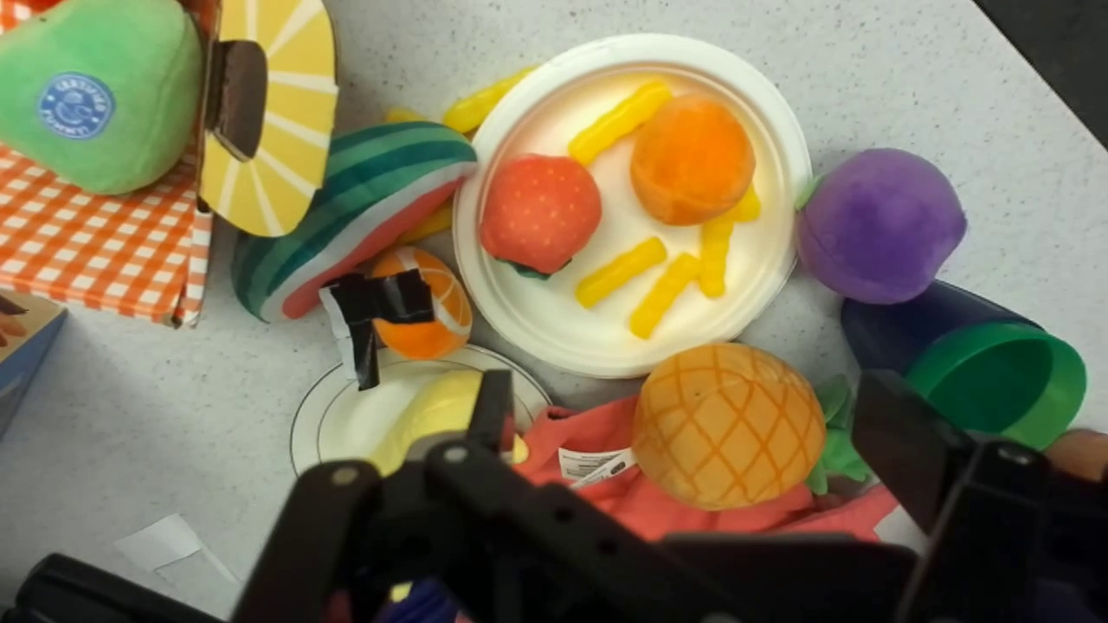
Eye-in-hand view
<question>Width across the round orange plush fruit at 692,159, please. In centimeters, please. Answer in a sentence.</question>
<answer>The width of the round orange plush fruit at 692,159 is 5.4 cm.</answer>
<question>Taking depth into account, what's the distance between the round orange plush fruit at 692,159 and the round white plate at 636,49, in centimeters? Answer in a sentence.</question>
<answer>Taking depth into account, the round orange plush fruit at 692,159 and the round white plate are 5.5 cm apart.</answer>
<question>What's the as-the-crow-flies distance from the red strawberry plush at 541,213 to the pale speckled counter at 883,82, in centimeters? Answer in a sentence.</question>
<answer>The actual distance between the red strawberry plush at 541,213 and the pale speckled counter is close to 18.1 cm.</answer>
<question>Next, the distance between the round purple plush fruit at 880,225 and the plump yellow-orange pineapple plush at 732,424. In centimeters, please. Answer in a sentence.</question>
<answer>The Euclidean distance from the round purple plush fruit at 880,225 to the plump yellow-orange pineapple plush at 732,424 measures 10.8 cm.</answer>
